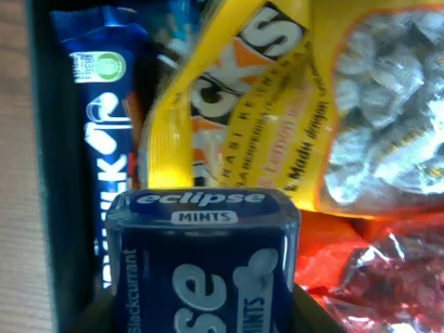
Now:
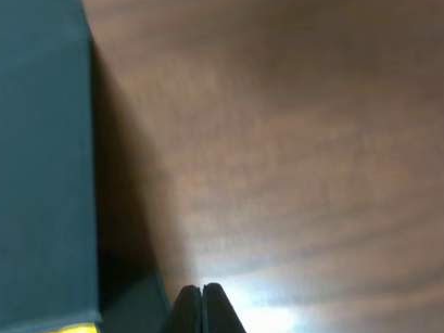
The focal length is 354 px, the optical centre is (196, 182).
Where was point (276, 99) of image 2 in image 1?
out of view
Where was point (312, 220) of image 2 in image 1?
out of view
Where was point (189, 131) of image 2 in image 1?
out of view
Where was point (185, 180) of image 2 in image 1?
out of view
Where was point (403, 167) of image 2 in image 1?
out of view
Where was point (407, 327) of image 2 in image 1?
out of view
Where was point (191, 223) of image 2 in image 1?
out of view
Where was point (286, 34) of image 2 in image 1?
out of view
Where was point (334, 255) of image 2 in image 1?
out of view
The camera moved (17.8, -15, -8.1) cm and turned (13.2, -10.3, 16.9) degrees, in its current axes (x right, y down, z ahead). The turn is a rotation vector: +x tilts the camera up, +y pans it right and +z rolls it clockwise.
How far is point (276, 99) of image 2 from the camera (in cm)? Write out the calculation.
Same point in image 1: out of view, so can't triangulate
Depth by eye ≈ 21.4 cm
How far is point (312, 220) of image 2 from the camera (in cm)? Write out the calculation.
Same point in image 1: out of view, so can't triangulate
Depth by eye ≈ 21.4 cm
